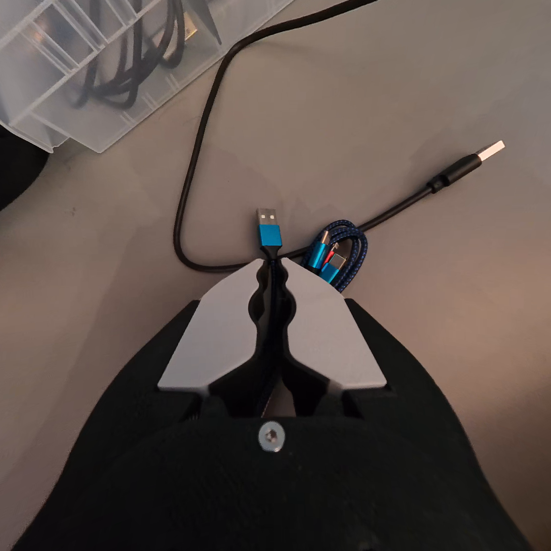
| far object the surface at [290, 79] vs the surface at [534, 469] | The surface at [290, 79]. |
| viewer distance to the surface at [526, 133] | 13.2 centimetres. |
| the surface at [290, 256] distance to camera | 14.8 centimetres. |
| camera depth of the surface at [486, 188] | 13.3 centimetres. |
